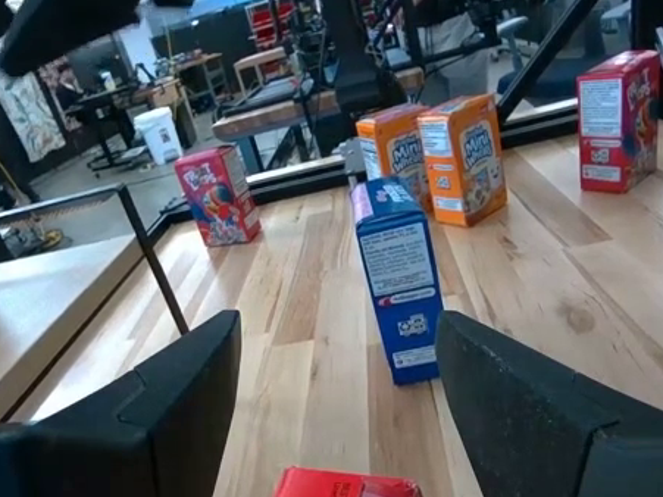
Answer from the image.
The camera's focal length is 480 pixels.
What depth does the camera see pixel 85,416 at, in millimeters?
About 58 millimeters

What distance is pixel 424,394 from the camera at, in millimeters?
About 319 millimeters

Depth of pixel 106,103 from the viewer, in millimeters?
About 4266 millimeters

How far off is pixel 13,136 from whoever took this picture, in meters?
About 3.678 meters

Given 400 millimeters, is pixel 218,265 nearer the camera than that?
No

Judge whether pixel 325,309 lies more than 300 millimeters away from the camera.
Yes

